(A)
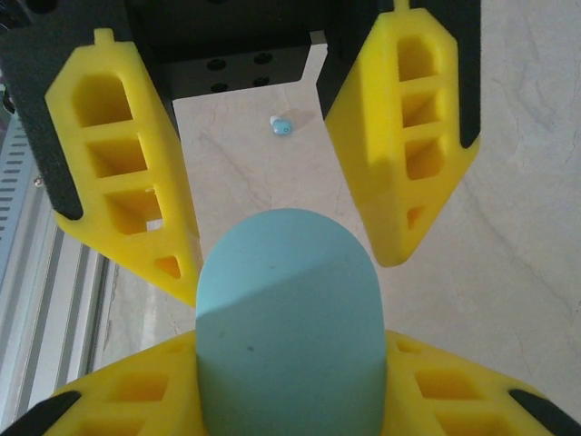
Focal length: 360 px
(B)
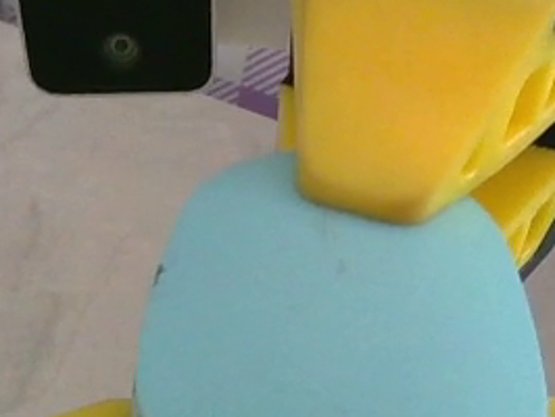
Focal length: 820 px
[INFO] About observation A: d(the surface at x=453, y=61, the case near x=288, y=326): 71mm
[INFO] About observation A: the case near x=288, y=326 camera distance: 73mm
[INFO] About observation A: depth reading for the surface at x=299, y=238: 76mm
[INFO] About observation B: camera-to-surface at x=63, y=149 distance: 619mm
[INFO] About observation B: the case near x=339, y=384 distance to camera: 75mm
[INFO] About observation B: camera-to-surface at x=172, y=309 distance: 81mm
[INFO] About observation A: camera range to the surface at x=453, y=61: 83mm
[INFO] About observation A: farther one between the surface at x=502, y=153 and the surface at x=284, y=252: the surface at x=502, y=153
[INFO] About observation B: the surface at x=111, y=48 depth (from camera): 181mm
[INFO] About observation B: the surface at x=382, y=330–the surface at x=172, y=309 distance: 21mm
